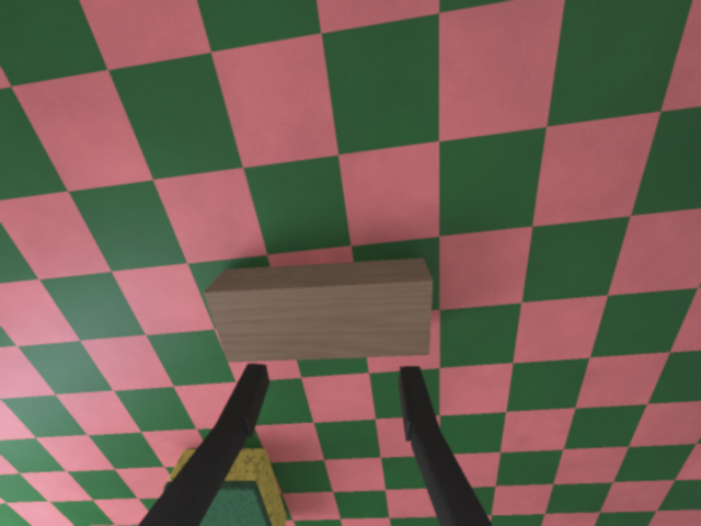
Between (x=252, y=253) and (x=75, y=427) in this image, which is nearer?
(x=252, y=253)

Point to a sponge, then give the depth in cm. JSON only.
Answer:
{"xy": [243, 492], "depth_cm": 20.4}

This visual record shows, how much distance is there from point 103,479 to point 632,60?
43.8 cm

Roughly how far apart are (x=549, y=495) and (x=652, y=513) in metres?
0.092

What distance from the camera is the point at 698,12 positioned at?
0.355 feet

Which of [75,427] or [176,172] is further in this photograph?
[75,427]

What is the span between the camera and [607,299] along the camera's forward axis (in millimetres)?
162

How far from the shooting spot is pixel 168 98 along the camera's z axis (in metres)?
0.126

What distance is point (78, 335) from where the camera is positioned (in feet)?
0.611

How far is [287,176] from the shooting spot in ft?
0.456

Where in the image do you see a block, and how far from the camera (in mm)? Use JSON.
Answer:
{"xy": [323, 310], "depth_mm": 143}

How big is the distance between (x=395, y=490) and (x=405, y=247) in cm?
21.9

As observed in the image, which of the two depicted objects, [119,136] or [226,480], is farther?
[226,480]

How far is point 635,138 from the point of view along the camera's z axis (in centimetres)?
12.7

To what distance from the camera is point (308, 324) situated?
147 mm

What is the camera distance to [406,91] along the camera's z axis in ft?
0.401

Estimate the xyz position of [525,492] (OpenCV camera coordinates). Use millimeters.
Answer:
(142, 187, 244)

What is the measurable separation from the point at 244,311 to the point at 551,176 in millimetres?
155

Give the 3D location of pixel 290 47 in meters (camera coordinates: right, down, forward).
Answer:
(-0.023, -0.084, 0.117)
